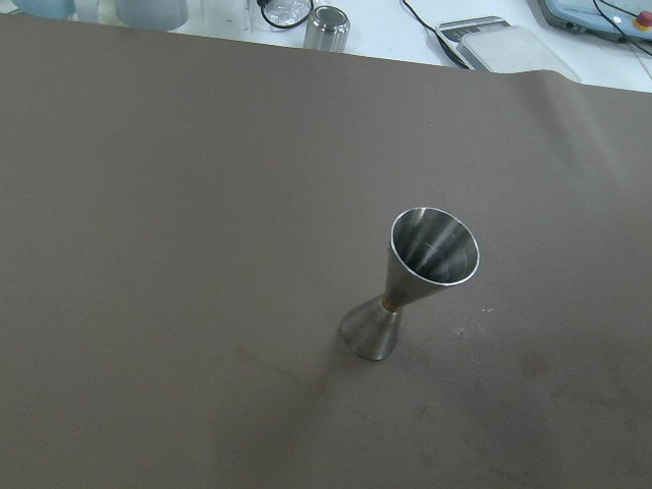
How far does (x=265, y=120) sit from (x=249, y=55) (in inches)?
3.58

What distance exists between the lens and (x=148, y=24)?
1.634 ft

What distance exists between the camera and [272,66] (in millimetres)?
471

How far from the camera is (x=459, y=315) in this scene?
361 millimetres

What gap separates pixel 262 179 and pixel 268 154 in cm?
2.9

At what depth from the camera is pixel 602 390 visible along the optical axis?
350 millimetres

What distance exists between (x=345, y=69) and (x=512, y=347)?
31.6 centimetres

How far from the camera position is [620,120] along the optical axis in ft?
1.773

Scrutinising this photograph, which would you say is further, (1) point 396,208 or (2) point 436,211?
(1) point 396,208

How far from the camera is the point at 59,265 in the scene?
0.320 m

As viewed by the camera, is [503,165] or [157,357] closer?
[157,357]

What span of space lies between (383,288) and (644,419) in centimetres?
21.2

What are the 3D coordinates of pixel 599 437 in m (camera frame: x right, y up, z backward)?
(0.191, -0.133, -0.330)

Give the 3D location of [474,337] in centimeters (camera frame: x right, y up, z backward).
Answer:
(11.0, -6.7, -35.3)

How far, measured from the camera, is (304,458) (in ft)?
0.937

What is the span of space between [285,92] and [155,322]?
0.839ft

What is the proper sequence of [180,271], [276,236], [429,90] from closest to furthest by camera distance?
1. [180,271]
2. [276,236]
3. [429,90]

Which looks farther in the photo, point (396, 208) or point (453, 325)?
point (396, 208)

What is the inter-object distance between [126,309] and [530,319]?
11.74 inches

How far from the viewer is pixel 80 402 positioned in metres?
0.278

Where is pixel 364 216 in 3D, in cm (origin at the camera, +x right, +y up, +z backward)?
(3.1, 2.6, -39.4)

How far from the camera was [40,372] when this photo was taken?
28.2 cm

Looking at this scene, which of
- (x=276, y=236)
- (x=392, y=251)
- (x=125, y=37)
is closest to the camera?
(x=392, y=251)
